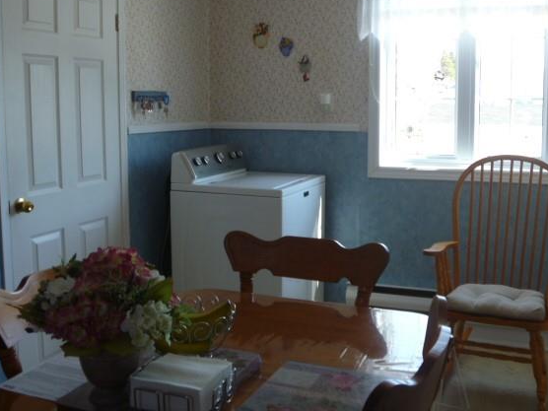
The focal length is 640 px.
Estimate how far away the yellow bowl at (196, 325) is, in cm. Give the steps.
Opposite edges: (156, 343), (233, 322)
Actual span ≈ 19.8 cm
Span in the image = sqrt((233 - 156)^2 + (343 - 322)^2) = 80 px
Depth = focal length * actual span / span in the image = 640 * 19.8 / 80 = 158.4 cm
